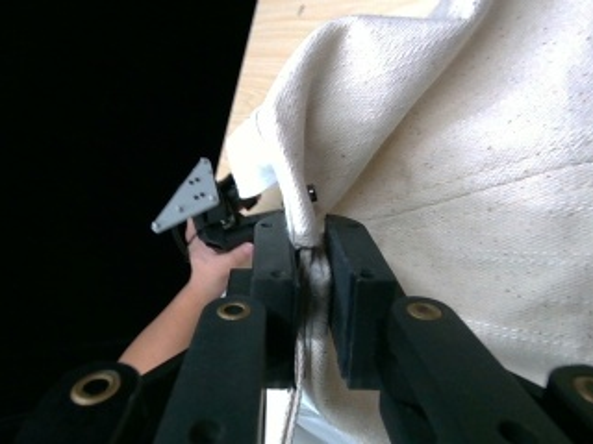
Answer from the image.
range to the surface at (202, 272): 18.6 in.
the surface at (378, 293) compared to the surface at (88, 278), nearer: The surface at (378, 293).
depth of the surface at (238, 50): 50.1 in.
